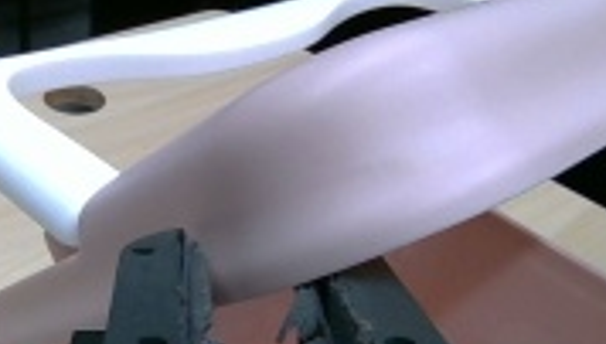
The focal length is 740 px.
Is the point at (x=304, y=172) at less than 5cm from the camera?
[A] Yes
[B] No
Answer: B
